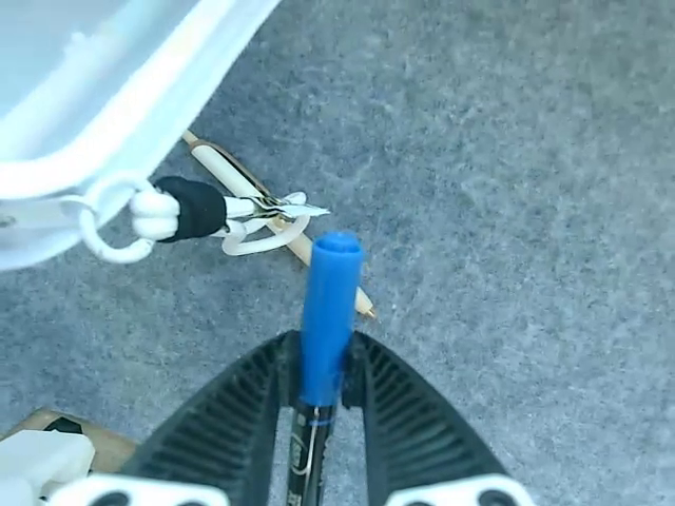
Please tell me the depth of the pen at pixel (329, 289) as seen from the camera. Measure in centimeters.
roughly 11.9 cm
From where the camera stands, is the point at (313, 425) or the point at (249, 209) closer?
the point at (313, 425)
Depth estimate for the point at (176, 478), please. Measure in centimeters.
roughly 7.8 cm
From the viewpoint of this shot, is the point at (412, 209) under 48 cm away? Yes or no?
yes
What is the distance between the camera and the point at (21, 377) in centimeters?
roughly 28.8 cm
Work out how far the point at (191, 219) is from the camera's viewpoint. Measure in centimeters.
roughly 14.1 cm
